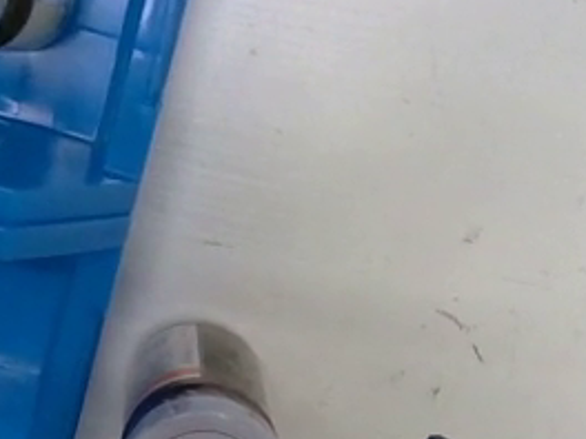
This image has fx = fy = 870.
Question: Let me know whether pixel x=376, y=346 is farther from the camera than 0.7 metres.
Options: No | Yes
Answer: No

Question: camera to pixel x=376, y=422 distance pls
Options: 1.494 metres | 0.785 metres | 2.845 metres | 0.412 metres
Answer: 0.412 metres

Question: How far into the scene is pixel x=27, y=27, counting from the camera?
Options: 0.478 metres | 0.264 metres
Answer: 0.264 metres

Question: If you stretched a string from pixel x=216, y=96 straight to pixel x=376, y=346, how long would it be?
Options: 0.063 metres | 0.134 metres
Answer: 0.134 metres

Question: Give the 3D distance separating pixel x=27, y=27 and pixel x=158, y=333.
Options: 0.275 metres | 0.163 metres
Answer: 0.163 metres

Question: I need the actual distance from pixel x=382, y=174 to pixel x=376, y=422, not the on-screen one.
Options: 0.118 metres | 0.072 metres
Answer: 0.118 metres

Question: Tell me the distance between the camera and pixel x=274, y=311.
Options: 0.095 metres | 0.393 metres | 0.799 metres | 0.193 metres
Answer: 0.393 metres

Question: Say the depth of pixel x=158, y=333.
Options: 0.384 metres | 0.205 metres
Answer: 0.384 metres

